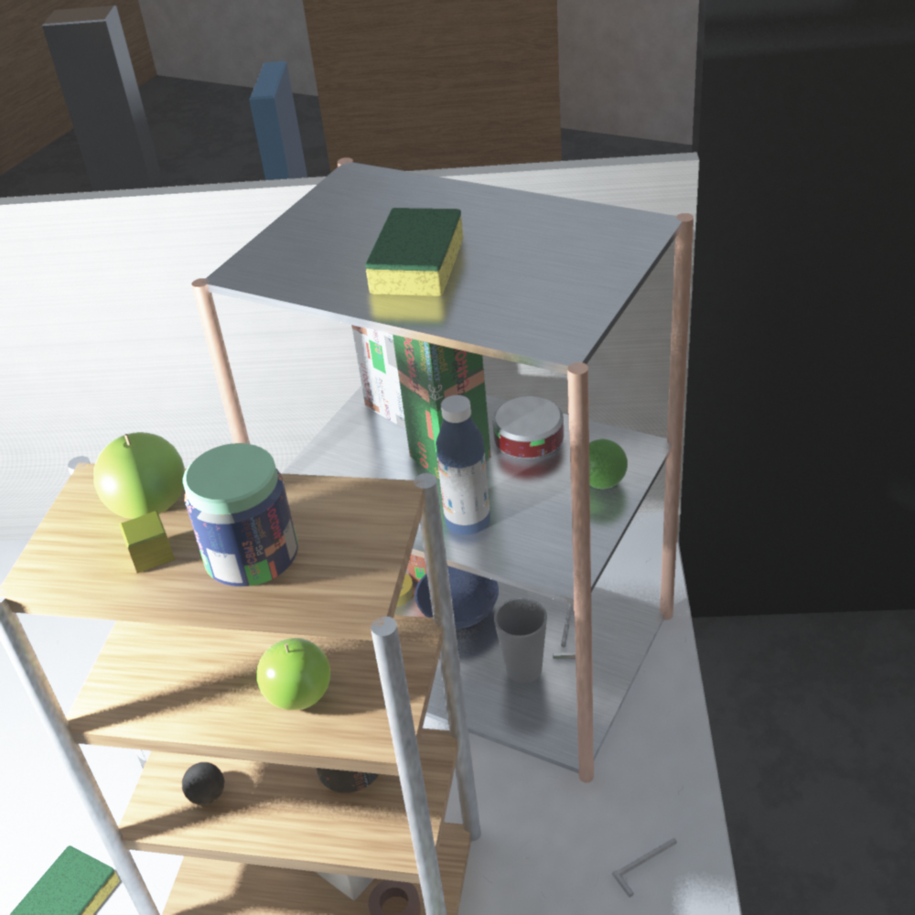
* **the jar near x=240, y=514 distance from the cube near x=146, y=542:** 0.3 feet
* **point x=673, y=511 distance from point x=532, y=405:** 0.7 feet
* **point x=385, y=771 distance to camera:** 3.3 feet
* **sensor-to-ball near x=202, y=783 distance:** 3.8 feet
